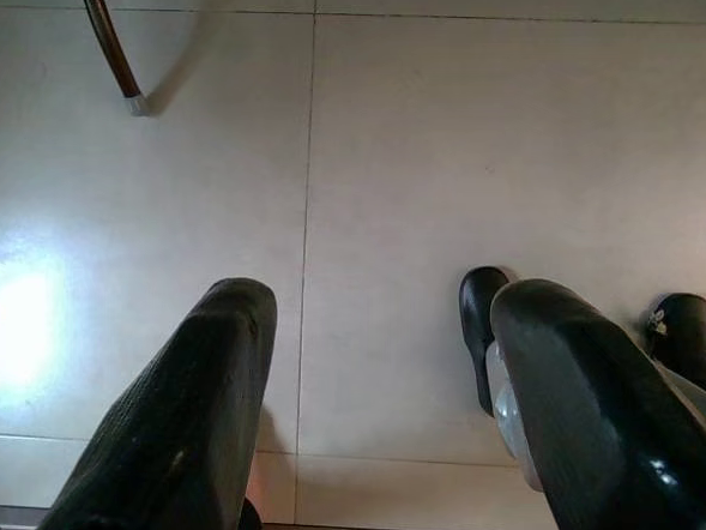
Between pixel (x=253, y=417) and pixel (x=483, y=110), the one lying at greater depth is pixel (x=483, y=110).
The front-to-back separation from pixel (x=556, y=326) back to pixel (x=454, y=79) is 55.1 centimeters.
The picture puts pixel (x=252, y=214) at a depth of 65.4 centimeters.
